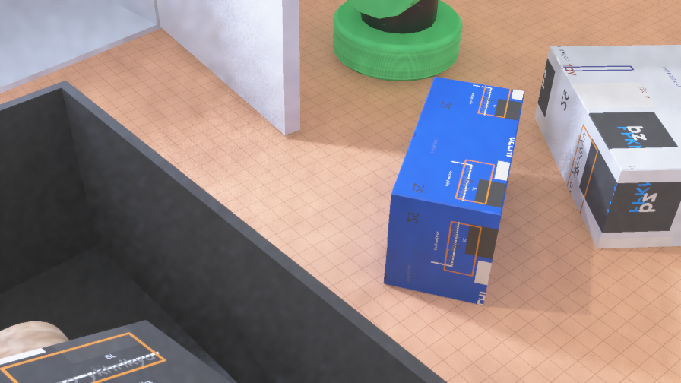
farther one between the box near (452, 191) and point (428, 11) - point (428, 11)
farther one between point (579, 308) and point (332, 329) - point (579, 308)
farther one between point (674, 106) and point (39, 11) - point (39, 11)
farther one between point (231, 233) and point (167, 50) - point (167, 50)
range the box near (452, 191) to point (332, 329) - 154mm
range point (674, 106) to point (579, 308) - 162mm
